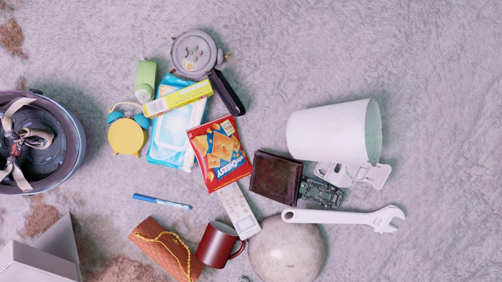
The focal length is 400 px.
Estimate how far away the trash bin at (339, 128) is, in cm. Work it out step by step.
Edges: (285, 131), (382, 131)
True span parallel to the image plane ~ 19.6 cm
Span in the image = 382 - 285 = 97 px
Distance from the camera = focal length * true span / span in the image = 400 * 19.6 / 97 = 80.8 cm
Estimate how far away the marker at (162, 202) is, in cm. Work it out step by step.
Edges: (132, 195), (191, 209)
True span parallel to the image plane ~ 14.2 cm
Span in the image = sqrt((191 - 132)**2 + (209 - 195)**2) = 61 px
Distance from the camera = focal length * true span / span in the image = 400 * 14.2 / 61 = 93.1 cm
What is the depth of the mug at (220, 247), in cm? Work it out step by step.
Edges: (229, 225), (210, 267)
True span parallel to the image plane ~ 10.2 cm
Span in the image = sqrt((229 - 210)**2 + (267 - 225)**2) = 46 px
Distance from the camera = focal length * true span / span in the image = 400 * 10.2 / 46 = 88.7 cm
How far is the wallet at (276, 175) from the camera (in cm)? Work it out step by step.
Edges: (251, 171), (299, 184)
True span parallel to the image plane ~ 10.9 cm
Span in the image = sqrt((299 - 251)**2 + (184 - 171)**2) = 50 px
Distance from the camera = focal length * true span / span in the image = 400 * 10.9 / 50 = 87.2 cm
